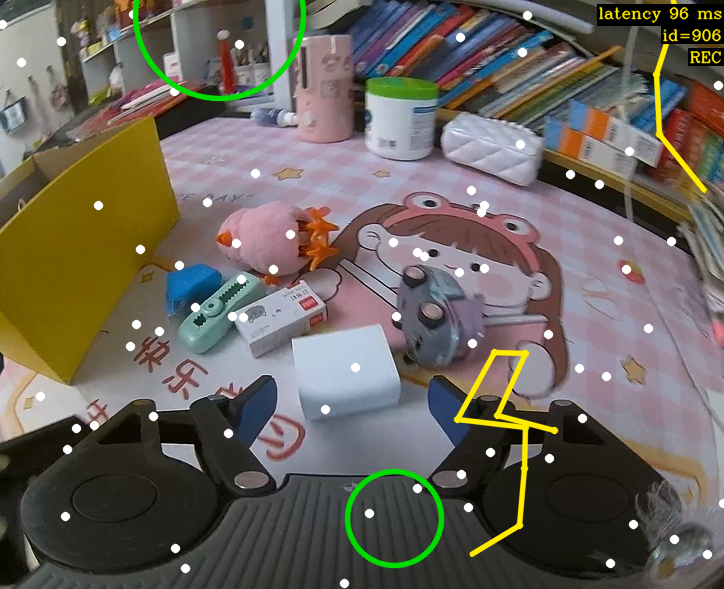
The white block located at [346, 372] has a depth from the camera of 16.5 cm.
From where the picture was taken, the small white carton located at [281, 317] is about 20.8 cm away.
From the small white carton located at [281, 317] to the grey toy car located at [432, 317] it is 9.3 cm.
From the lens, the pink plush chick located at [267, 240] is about 22.7 cm away.
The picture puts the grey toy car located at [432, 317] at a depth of 17.1 cm.
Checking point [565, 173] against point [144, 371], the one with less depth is point [144, 371].
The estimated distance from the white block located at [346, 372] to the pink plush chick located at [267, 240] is 11.3 cm.
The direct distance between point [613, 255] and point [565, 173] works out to 17.5 cm.
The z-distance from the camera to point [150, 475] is 5.1 cm.
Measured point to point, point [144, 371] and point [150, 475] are 17.6 cm apart.
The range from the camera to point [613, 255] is 28.2 cm.
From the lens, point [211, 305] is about 21.4 cm away.
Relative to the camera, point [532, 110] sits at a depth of 40.1 cm.
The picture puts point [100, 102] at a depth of 91.1 cm.
